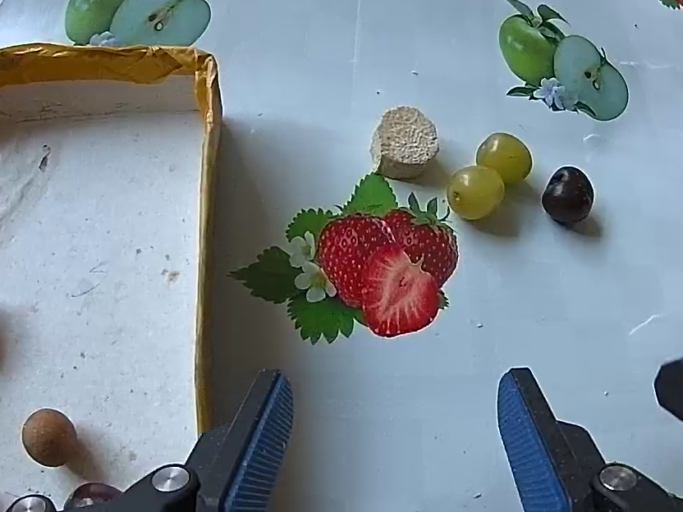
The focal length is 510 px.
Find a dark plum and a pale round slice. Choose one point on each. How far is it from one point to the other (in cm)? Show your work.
Dark plum: at (566, 195), depth ≈ 22.6 cm
Pale round slice: at (406, 142), depth ≈ 22.3 cm
Offset in the image plane ≈ 7.8 cm
Depth offset = 22.6 - 22.3 = 0.3 cm
Total distance = √(offset in the image plane² + depth offset²) = √(7.8² + 0.3²) = 7.8 cm
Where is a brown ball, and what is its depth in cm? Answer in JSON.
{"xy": [48, 436], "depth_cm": 13.7}
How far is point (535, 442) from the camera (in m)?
0.090
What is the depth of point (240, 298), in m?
0.195
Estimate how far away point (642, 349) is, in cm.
21.7
